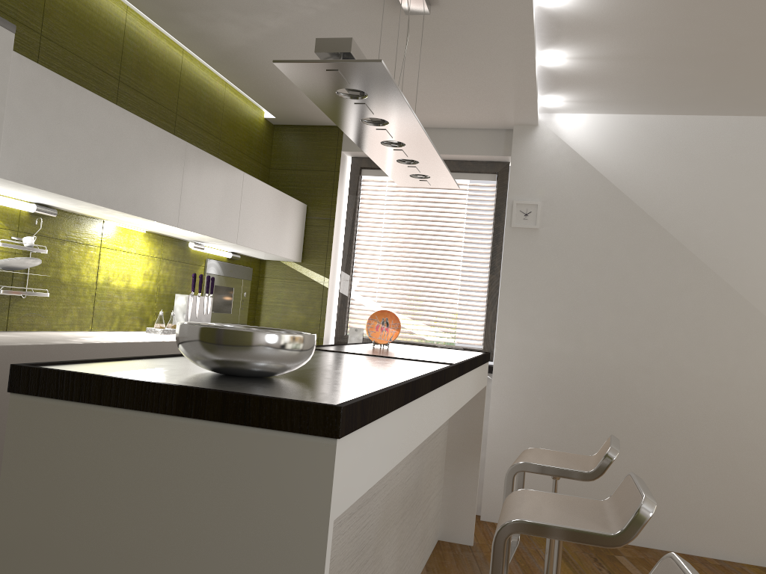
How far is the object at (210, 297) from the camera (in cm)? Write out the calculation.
Edges: (211, 276), (208, 315)
Actual size ≈ 23.6 cm
Size in the image = √((211 − 208)² + (315 − 276)²) = 39 px
Focal length ≈ 660 px
Depth = focal length × actual size ÷ size in the image = 660 × 23.6 ÷ 39 = 399.4 cm
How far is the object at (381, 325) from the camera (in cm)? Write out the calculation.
Edges: (365, 327), (401, 327)
Actual size ≈ 18.3 cm
Size in the image = 401 − 365 = 36 px
Depth = focal length × actual size ÷ size in the image = 660 × 18.3 ÷ 36 = 335.5 cm
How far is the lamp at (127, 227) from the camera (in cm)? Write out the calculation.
Edges: (104, 221), (146, 231)
Actual size ≈ 22.1 cm
Size in the image = √((146 − 104)² + (231 − 221)²) = 43 px
Depth = focal length × actual size ÷ size in the image = 660 × 22.1 ÷ 43 = 339.2 cm
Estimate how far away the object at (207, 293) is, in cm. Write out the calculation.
Edges: (208, 275), (206, 315)
Actual size ≈ 23.7 cm
Size in the image = √((208 − 206)² + (315 − 275)²) = 40 px
Depth = focal length × actual size ÷ size in the image = 660 × 23.7 ÷ 40 = 391.1 cm
